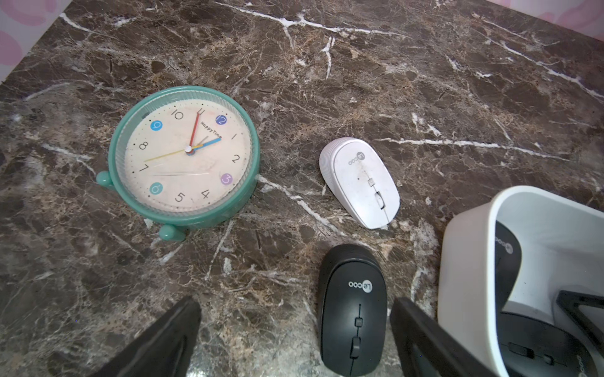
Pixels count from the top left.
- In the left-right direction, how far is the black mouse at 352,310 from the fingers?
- right: 4.6 centimeters
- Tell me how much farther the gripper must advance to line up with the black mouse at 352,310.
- about 4.8 centimeters
